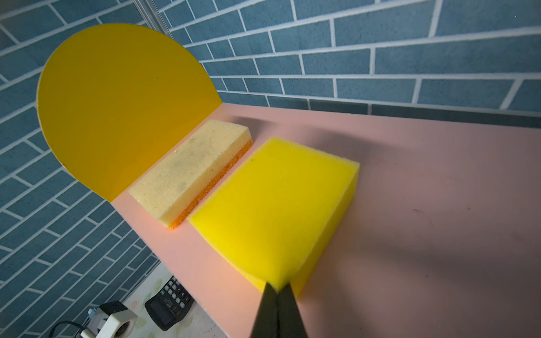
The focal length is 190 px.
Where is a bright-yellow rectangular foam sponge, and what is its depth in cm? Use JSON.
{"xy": [275, 205], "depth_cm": 10.7}
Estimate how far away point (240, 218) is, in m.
0.106
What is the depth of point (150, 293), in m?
0.598
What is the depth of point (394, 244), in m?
0.111
